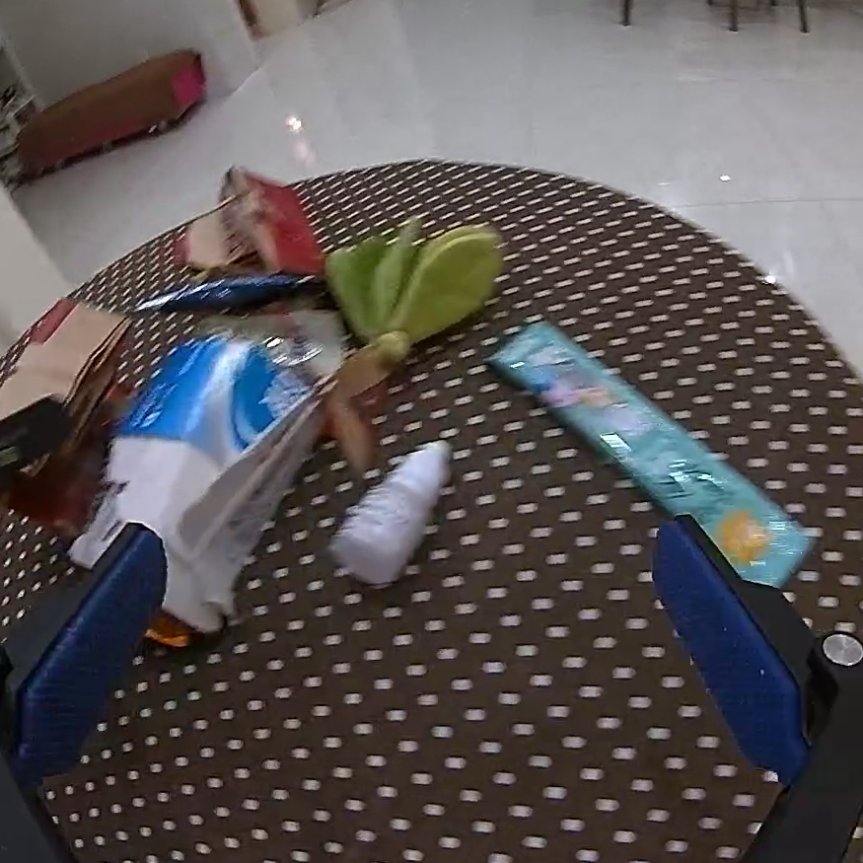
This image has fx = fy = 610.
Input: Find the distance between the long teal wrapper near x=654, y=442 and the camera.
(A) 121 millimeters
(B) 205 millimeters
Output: B
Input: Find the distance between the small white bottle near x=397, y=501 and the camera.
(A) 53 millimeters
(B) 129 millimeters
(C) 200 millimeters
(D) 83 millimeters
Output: C
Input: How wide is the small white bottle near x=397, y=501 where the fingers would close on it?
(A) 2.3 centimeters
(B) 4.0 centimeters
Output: A
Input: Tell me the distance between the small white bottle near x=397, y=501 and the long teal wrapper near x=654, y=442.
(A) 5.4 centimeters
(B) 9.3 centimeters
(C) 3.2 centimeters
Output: B
